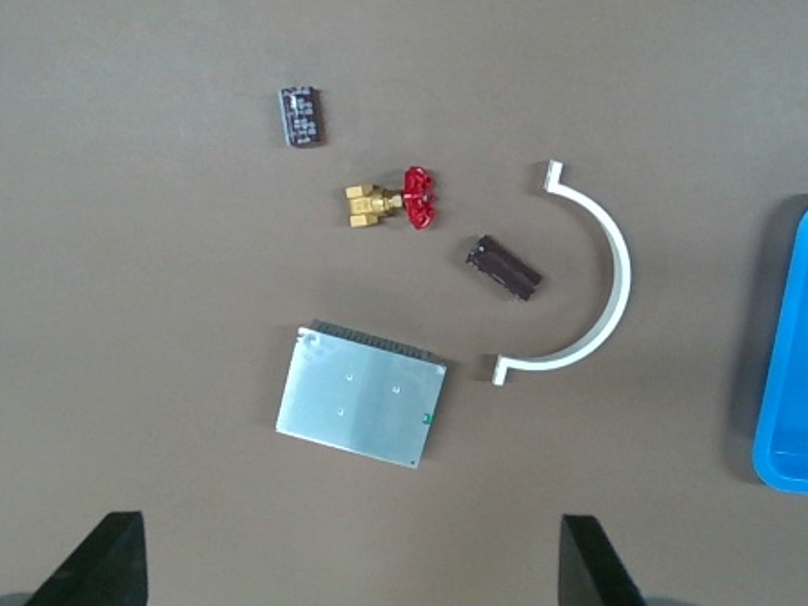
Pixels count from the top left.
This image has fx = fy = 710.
Q: Say whether the small dark chip near <492, 260> is less than 30 cm from the pincer tips.
A: No.
Q: Along the approach direction, how far must the gripper still advance to reach the silver metal box near <360, 396> (cm)? No need to be exact. Number only.
A: 44
